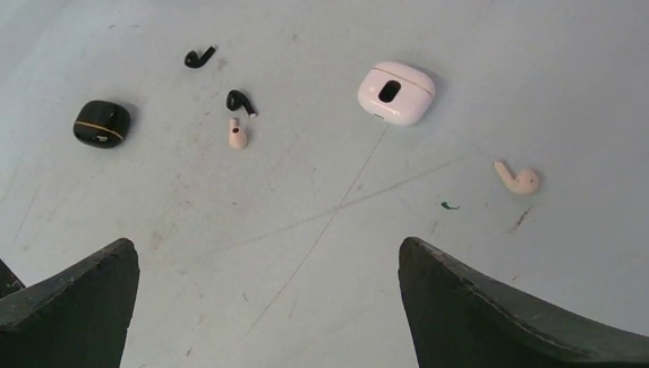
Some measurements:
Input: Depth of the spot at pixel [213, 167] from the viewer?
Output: Its depth is about 40.6 cm.
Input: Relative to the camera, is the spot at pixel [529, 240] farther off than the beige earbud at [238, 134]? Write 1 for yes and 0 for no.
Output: 0
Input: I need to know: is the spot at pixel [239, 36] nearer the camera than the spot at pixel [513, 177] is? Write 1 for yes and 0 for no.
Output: 0
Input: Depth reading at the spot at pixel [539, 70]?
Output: The spot at pixel [539, 70] sits about 37.8 cm away.
